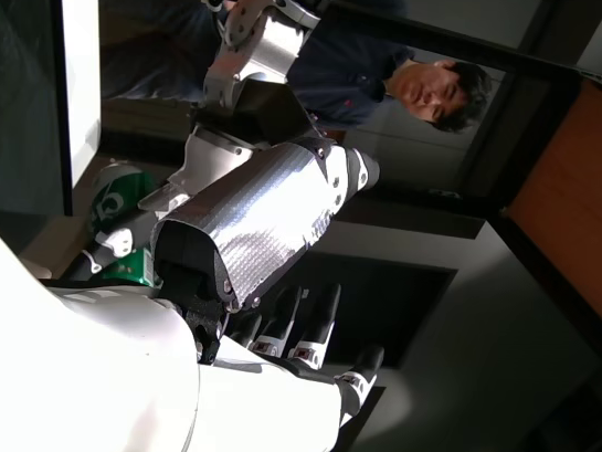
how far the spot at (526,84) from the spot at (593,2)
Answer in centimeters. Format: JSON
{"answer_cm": 51.1}

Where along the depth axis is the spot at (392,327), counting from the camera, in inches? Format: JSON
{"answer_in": 128.5}

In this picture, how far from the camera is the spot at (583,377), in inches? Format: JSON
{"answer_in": 158.9}

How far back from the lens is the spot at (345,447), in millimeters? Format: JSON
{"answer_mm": 4252}

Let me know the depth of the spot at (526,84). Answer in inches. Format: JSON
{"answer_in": 99.1}

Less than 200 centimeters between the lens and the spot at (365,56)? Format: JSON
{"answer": true}

